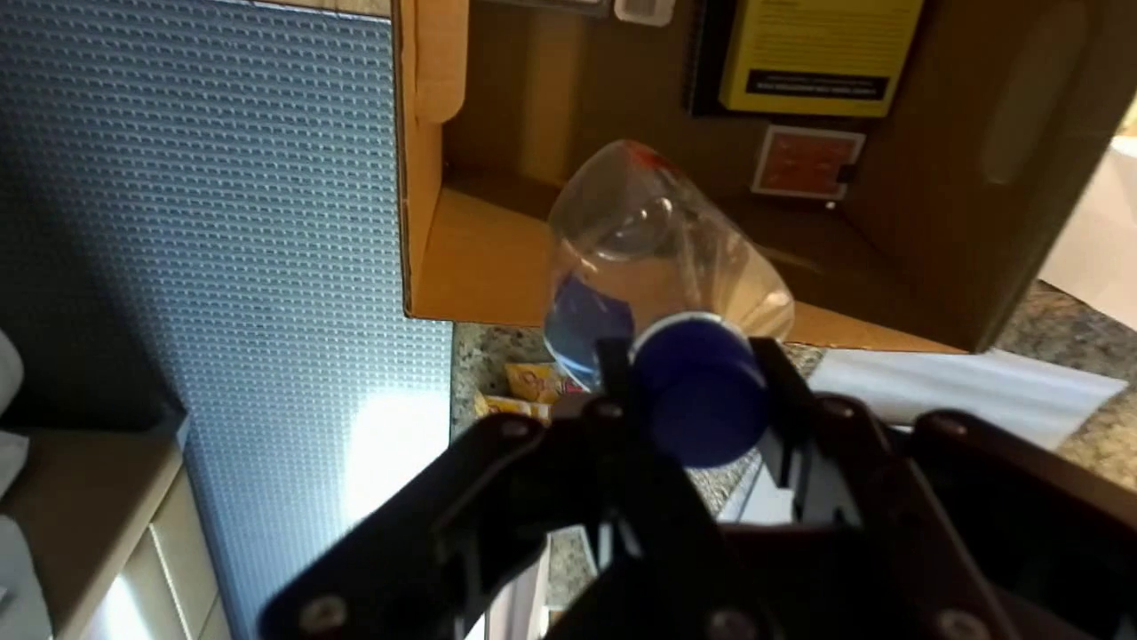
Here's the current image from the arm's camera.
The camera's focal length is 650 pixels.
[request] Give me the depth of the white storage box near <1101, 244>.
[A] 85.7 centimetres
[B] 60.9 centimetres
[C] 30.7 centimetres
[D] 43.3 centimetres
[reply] B
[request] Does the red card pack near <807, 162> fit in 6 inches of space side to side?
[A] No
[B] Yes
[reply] B
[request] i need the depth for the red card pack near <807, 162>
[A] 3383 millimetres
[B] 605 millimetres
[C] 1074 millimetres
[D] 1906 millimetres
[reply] B
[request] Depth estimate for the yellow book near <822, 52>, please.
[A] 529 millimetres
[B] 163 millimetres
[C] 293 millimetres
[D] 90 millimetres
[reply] A
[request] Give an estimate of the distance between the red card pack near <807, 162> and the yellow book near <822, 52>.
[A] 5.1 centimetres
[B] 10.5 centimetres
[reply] B
